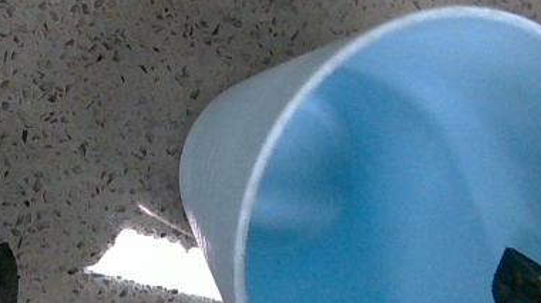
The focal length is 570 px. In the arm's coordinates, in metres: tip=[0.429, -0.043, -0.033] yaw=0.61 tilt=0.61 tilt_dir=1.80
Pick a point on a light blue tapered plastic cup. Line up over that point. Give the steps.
Light blue tapered plastic cup: pixel (363, 178)
Going straight down, the gripper lands at: (170, 235)
Gap right in the image ≈ 0.054 m
Gap up in the image ≈ 0.018 m
Image right, in the arm's axes = (cos(yaw), sin(yaw)) = (cos(0.61), sin(0.61)) = (0.820, 0.573)
Image up, in the arm's axes = (-sin(yaw), cos(yaw)) = (-0.573, 0.820)
Move = gap right * image right + gap up * image up = 0.054 * (0.820, 0.573) + 0.018 * (-0.573, 0.820) = (0.034, 0.046) m
New position = tip + move = (0.429, -0.043) + (0.034, 0.046) = (0.463, 0.003) m
Length of the move = sqrt(0.034^2 + 0.046^2) = 0.057 m
Lined up before moving (within 0.02 m)? 0.057 >= 0.02, so no
